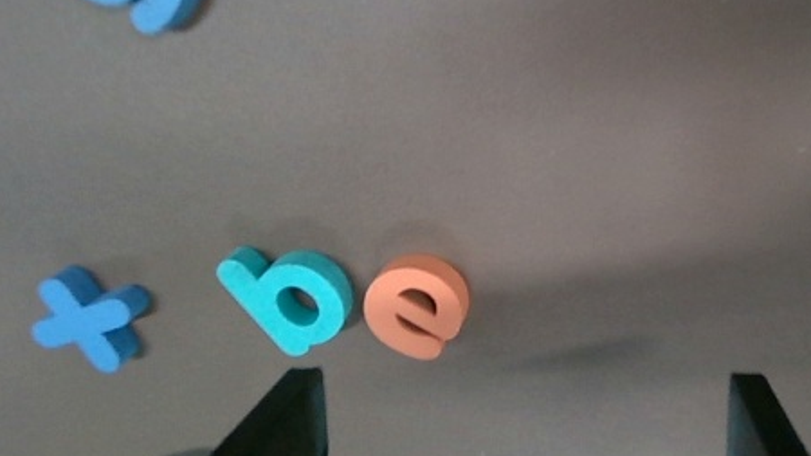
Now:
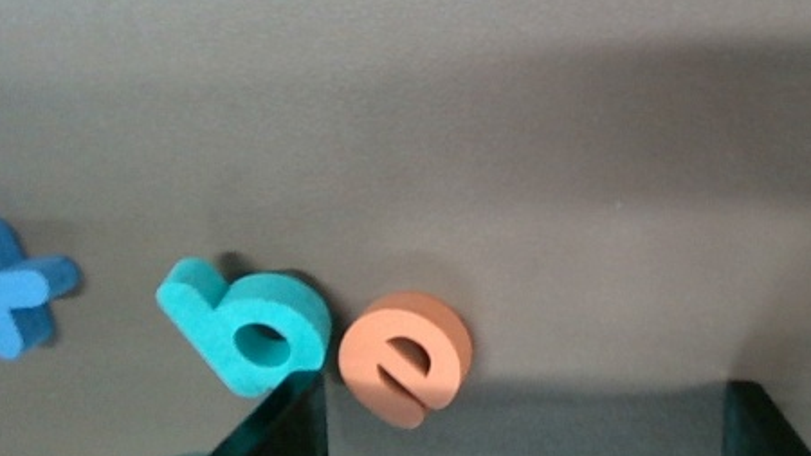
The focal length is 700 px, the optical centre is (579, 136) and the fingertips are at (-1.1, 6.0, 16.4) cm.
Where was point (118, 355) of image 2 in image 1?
[194, 352]
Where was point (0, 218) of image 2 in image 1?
[76, 265]
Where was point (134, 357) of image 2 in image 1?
[206, 350]
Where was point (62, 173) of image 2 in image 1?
[117, 220]
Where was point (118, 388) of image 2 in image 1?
[199, 377]
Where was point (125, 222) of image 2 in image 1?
[175, 247]
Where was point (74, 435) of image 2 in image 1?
[174, 422]
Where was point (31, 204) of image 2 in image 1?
[99, 249]
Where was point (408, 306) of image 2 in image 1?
[410, 264]
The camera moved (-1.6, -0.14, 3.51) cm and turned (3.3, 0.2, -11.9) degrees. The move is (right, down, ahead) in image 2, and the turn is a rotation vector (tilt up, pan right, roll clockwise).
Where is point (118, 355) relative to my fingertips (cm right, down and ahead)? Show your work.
In image 1: (194, 352)
Lens distortion: small
Corrected for the turn = (194, 352) rotated by (-3.3, -0.2, 11.9) degrees = (143, 311)
Parallax in y = 311 − 355 = -44 px
Pixels from centre = 311 − 136 = 175 px
Depth = (focal length × move down − pixels from centre × move ahead) ÷ parallax = (700 × (-0.14) − 175 × 3.51) ÷ (-44) = (-98 − 614.25) ÷ (-44) = -712.25 ÷ (-44) = 16.2 cm
Right of the camera ≈ -10.8 cm
Down from the camera ≈ 5.2 cm
Offset = (right, down, depth) − fingertips = (-10.8, 5.2, 16.2) − (-1.1, 6.0, 16.4) = (-9.7, -0.8, -0.2) cm
If I closed now, would that point be between the fingertips? no
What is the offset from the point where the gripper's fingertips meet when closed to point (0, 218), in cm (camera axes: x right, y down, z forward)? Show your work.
In image 1: (76, 265)
Lens distortion: small
Corrected for the turn = (76, 265) rotated by (-3.3, -0.2, 11.9) degrees = (48, 199)
Parallax in x = 48 − 0 = 48 px
Pixels from centre = 48 − 579 = -531 px
Depth = (focal length × move right − pixels from centre × move ahead) ÷ parallax = (700 × (-1.6) − (-531) × 3.51) ÷ 48 = (-1120 − (-1863.81)) ÷ 48 = 743.81 ÷ 48 = 15.5 cm
Right of the camera ≈ -13.0 cm
Down from the camera ≈ 1.8 cm
Offset = (right, down, depth) − fingertips = (-13.0, 1.8, 15.5) − (-1.1, 6.0, 16.4) = (-11.9, -4.2, -0.9) cm
If I closed now, would that point be between the fingertips? no
